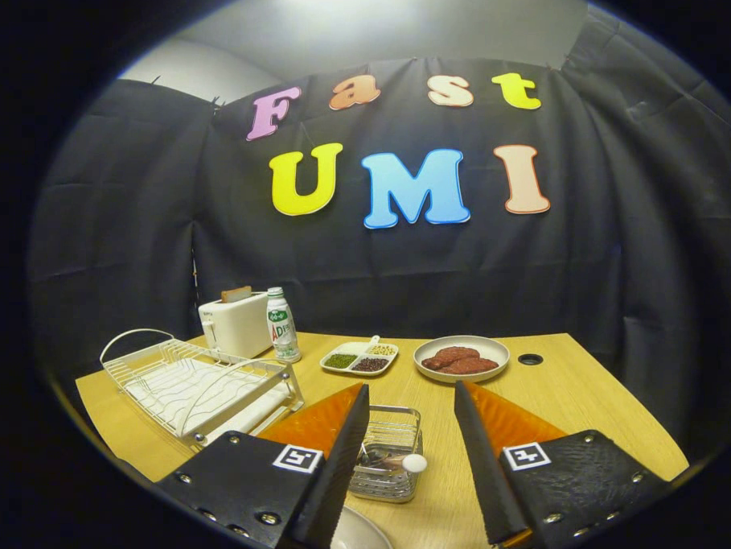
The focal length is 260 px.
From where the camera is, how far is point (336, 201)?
87.2 cm

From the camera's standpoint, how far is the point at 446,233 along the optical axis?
0.789 m

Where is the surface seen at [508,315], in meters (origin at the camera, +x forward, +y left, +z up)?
(0.751, -0.457, -0.154)

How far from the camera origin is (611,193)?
54.7cm

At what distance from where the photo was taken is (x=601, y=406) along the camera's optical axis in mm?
216

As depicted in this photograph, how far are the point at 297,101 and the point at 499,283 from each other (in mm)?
1195

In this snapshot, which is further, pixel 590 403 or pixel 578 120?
pixel 578 120

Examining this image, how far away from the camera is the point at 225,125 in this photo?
98.7 centimetres

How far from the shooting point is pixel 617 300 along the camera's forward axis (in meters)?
0.551

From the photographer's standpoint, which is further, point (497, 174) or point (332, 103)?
point (332, 103)

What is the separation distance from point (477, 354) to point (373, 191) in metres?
0.652

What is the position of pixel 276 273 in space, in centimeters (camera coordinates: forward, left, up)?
(94.4, 33.4, 0.7)

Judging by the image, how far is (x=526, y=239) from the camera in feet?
2.347

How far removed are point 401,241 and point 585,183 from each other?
0.685 m

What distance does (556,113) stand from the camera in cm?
61.2

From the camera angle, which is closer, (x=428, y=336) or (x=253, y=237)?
(x=428, y=336)

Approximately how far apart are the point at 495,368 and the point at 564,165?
0.809 m
